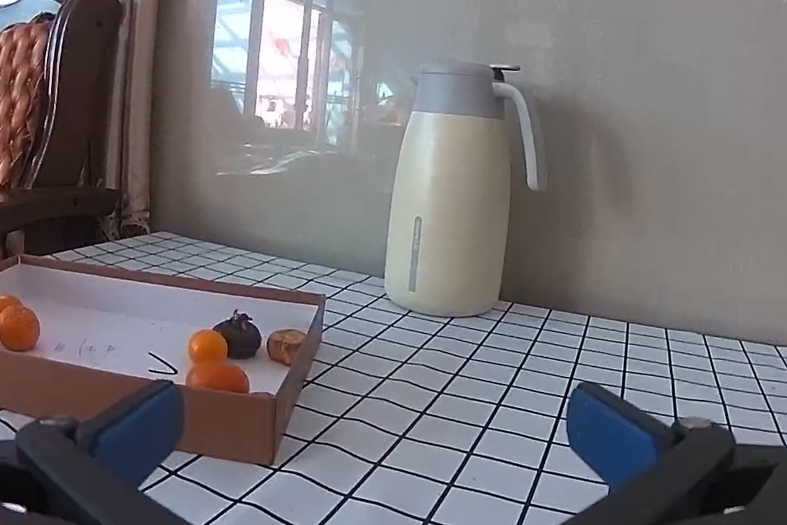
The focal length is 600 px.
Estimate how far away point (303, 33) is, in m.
0.84
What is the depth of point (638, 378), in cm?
51.3
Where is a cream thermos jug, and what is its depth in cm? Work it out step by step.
Position in the image: (451, 196)
Endpoints: (447, 315), (489, 66)
Apparent size = sqrt((489 - 447)^2 + (315 - 66)^2) = 253 px
Real size: about 27.6 cm
Depth = focal length * real size / apparent size = 600 * 27.6 / 253 = 65.5 cm
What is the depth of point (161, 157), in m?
0.99
